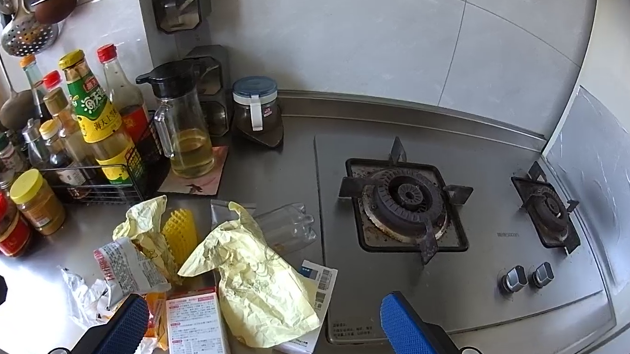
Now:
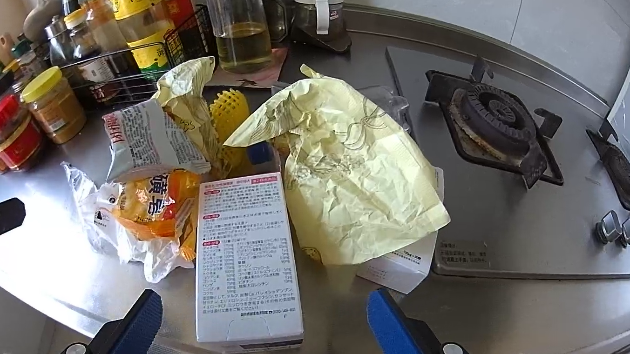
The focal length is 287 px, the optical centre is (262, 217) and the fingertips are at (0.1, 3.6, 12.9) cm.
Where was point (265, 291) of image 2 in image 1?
out of view
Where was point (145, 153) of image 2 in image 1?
[129, 284]
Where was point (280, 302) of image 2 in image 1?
out of view
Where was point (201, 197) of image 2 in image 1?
[168, 310]
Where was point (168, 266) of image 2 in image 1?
[151, 349]
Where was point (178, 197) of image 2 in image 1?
[153, 312]
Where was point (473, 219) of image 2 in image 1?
[365, 299]
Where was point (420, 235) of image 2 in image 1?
[302, 333]
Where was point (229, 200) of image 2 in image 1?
[185, 313]
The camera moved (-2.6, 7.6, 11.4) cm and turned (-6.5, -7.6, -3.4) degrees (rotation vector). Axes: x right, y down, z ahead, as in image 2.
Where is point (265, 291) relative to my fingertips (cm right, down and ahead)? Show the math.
Same point in image 1: out of view, so can't triangulate
Estimated depth ~ 15.1 cm
Right of the camera = (x - centre x) * depth / focal length = (265 - 262) * 15.1 / 287 = 0.2 cm
Down from the camera = (y - centre y) * depth / focal length = (291 - 217) * 15.1 / 287 = 3.9 cm
From the fingertips = (right, down, depth) - fingertips = (0.2, 3.9, 15.1) - (0.1, 3.6, 12.9) = (0.1, 0.3, 2.2) cm
Would the fingertips close on that exact spot? no
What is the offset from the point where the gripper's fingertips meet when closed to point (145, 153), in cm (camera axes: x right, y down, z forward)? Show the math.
Same point in image 1: (129, 284)
Lens distortion: too large to triangulate
Estimated depth ~ 18.3 cm
Right of the camera ~ -8.1 cm
Down from the camera ~ -4.4 cm
From the fingertips = (right, down, depth) - fingertips = (-8.1, -4.4, 18.3) - (0.1, 3.6, 12.9) = (-8.2, -8.0, 5.4) cm
Would the fingertips close on that exact spot? no
